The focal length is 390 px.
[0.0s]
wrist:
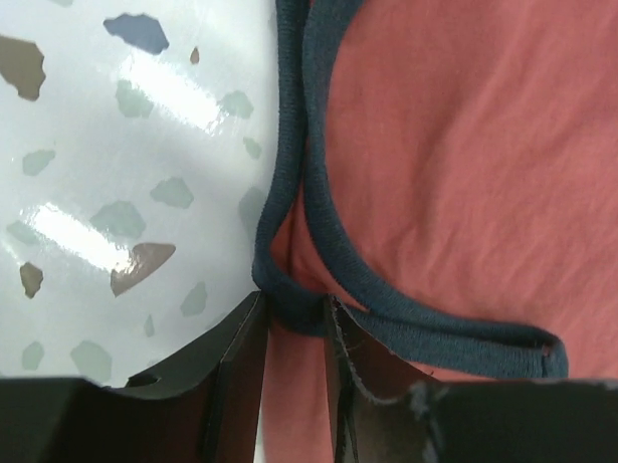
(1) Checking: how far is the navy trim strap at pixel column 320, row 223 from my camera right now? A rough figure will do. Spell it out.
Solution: fourteen centimetres
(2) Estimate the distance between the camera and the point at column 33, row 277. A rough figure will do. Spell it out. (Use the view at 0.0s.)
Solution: fourteen centimetres
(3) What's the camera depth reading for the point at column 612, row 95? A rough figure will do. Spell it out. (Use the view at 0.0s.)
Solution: sixteen centimetres
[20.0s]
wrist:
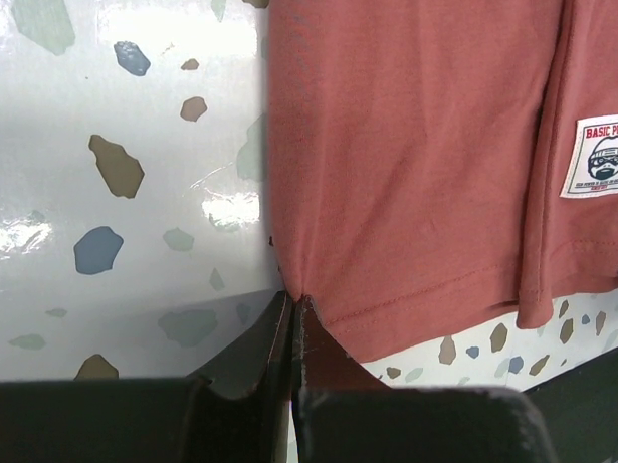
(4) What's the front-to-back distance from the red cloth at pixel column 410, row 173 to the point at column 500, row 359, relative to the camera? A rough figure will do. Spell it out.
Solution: seven centimetres
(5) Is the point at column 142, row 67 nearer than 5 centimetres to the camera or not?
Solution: no
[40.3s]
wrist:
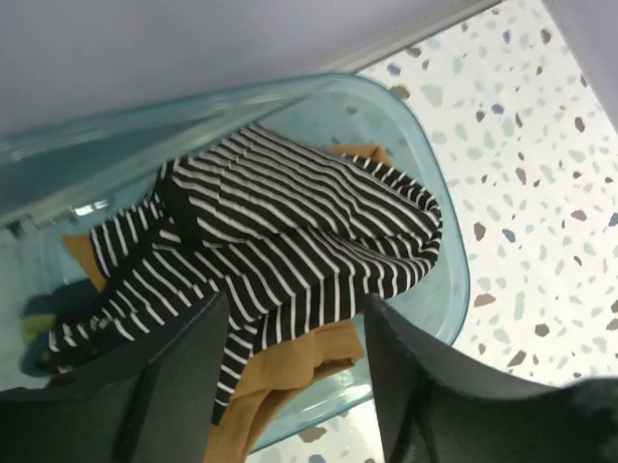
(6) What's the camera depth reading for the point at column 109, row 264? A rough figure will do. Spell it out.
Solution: twenty-eight centimetres
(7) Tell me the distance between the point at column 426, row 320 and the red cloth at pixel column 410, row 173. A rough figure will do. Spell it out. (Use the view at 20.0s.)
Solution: seven centimetres
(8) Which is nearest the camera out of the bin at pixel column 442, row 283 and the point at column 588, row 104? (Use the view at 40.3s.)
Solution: the bin at pixel column 442, row 283
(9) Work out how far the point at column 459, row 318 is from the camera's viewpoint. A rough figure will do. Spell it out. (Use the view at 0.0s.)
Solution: sixteen centimetres
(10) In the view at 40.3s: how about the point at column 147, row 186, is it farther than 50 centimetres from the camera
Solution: no
